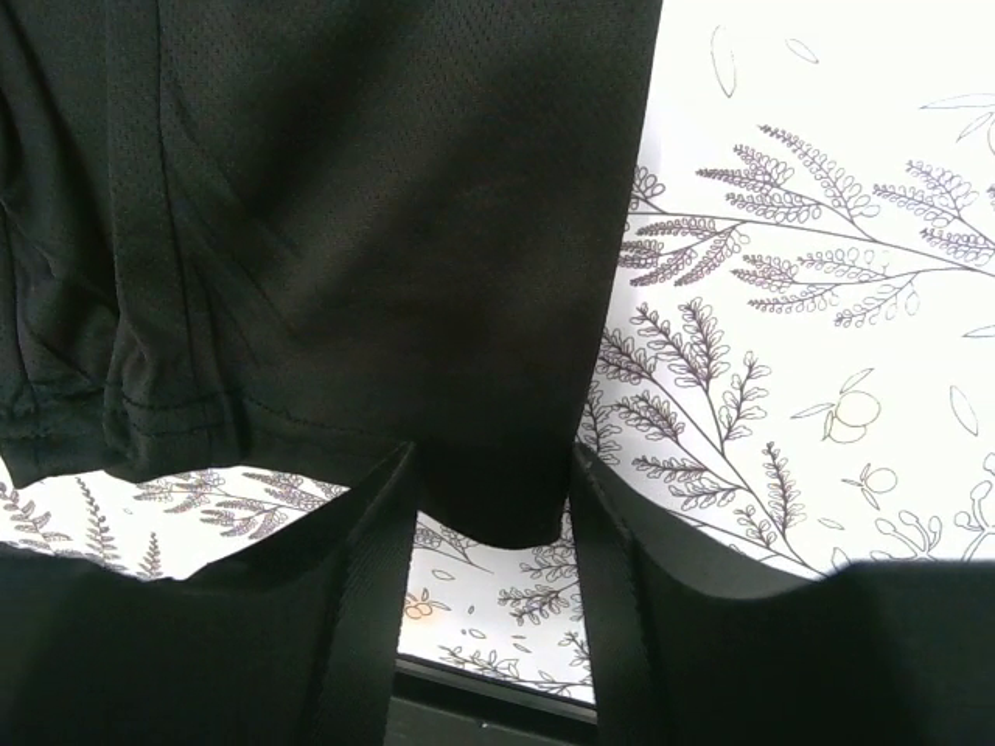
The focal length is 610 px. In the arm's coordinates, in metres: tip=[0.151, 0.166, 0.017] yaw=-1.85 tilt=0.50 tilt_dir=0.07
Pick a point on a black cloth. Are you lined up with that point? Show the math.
Black cloth: pixel (322, 224)
Where the gripper would land: (494, 453)
Error right in the image: about -0.039 m
Error up in the image: about 0.054 m
Image right, in the arm's axes = (cos(yaw), sin(yaw)) = (cos(-1.85), sin(-1.85)) = (-0.276, -0.961)
Image up, in the arm's axes = (-sin(yaw), cos(yaw)) = (0.961, -0.276)
Move = error right * image right + error up * image up = -0.039 * (-0.276, -0.961) + 0.054 * (0.961, -0.276) = (0.063, 0.023) m
Goal = tip + move = (0.151, 0.166) + (0.063, 0.023) = (0.214, 0.189) m
Distance to move = sqrt(0.063^2 + 0.023^2) = 0.067 m
Lined up (within 0.02 m)? 0.067 >= 0.02, so no
